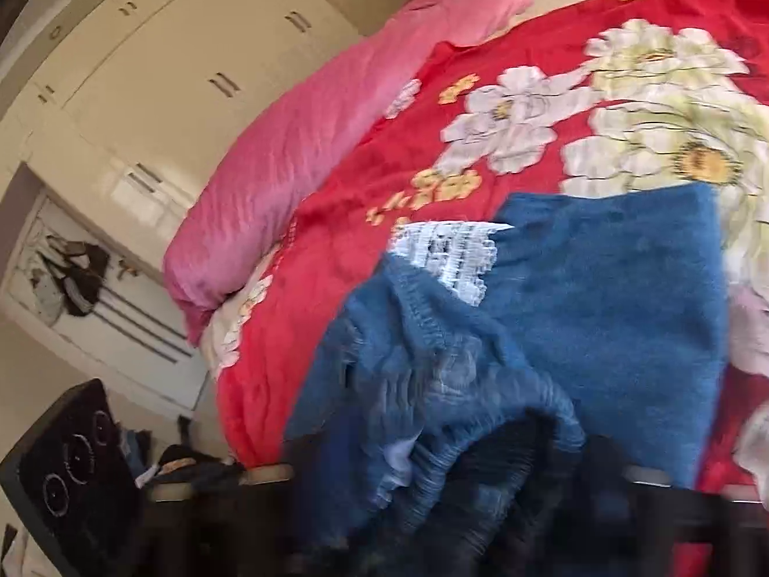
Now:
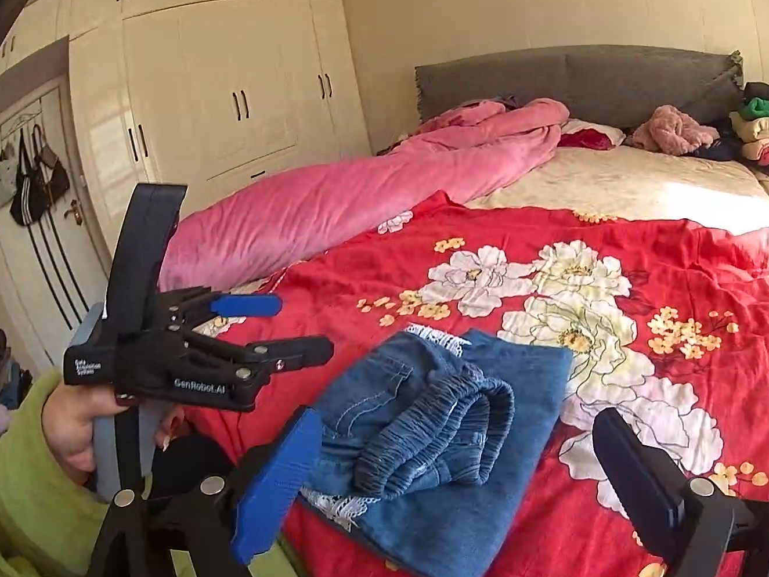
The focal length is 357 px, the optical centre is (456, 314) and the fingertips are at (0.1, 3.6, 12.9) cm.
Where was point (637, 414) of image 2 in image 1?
out of view
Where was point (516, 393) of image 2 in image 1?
[628, 317]
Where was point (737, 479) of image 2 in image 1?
out of view
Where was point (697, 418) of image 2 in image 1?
out of view
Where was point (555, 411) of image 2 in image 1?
[715, 345]
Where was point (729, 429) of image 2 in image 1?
out of view
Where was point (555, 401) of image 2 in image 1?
[711, 319]
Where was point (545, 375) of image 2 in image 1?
[675, 260]
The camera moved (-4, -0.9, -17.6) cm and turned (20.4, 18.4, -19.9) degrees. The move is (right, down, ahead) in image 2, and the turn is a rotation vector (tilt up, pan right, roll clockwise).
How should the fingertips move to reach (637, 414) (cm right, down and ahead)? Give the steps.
In image 1: out of view, so can't triangulate
Estimated depth ≈ 26.5 cm
Right of the camera ≈ 15.3 cm
Down from the camera ≈ 8.4 cm
From the fingertips = (right, down, depth) − fingertips = (15.3, 8.4, 26.5) − (0.1, 3.6, 12.9) = (15.2, 4.8, 13.6) cm
Between the fingers? no
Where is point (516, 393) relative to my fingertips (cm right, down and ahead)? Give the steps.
In image 1: (628, 317)
Lens distortion: small
Without the rotation = (628, 317) rotated by (-20.4, -18.4, 19.9) degrees = (479, 483)
Shift in y = 483 − 393 = 90 px
Pixels from centre = 483 − 314 = 169 px
Depth = (focal length × move down − pixels from centre × move ahead) / shift = (357 × (-0.9) − 169 × (-17.6)) / 90 = (-321.3 − (-2974.4)) / 90 = 2653.1 / 90 = 29.5 cm
Right of the camera ≈ 5.1 cm
Down from the camera ≈ 6.8 cm
From the fingertips = (right, down, depth) − fingertips = (5.1, 6.8, 29.5) − (0.1, 3.6, 12.9) = (5.0, 3.2, 16.6) cm
Between the fingers? no
